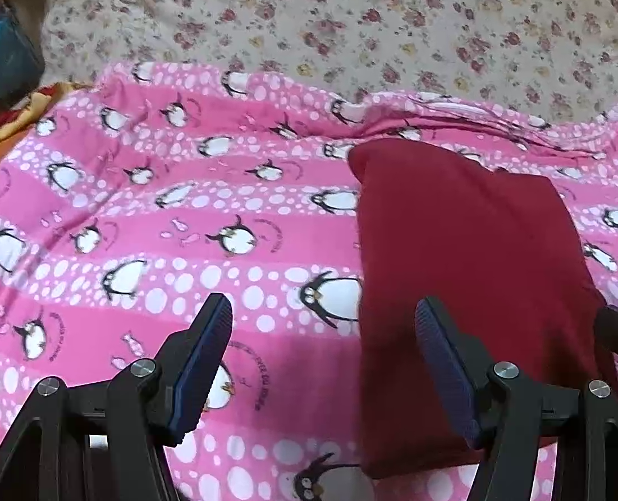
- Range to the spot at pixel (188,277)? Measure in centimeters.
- Looks like 28.3 cm.
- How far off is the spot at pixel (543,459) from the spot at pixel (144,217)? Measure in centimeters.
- Best guess: 43.3 cm.
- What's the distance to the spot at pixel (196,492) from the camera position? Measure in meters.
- Somewhere near 0.177 m.
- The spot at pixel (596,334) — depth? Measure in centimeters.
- That's 11.4 cm.
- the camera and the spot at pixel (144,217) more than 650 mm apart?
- No
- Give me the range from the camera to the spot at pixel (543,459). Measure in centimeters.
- The camera is 16.2 cm from the spot at pixel (543,459).
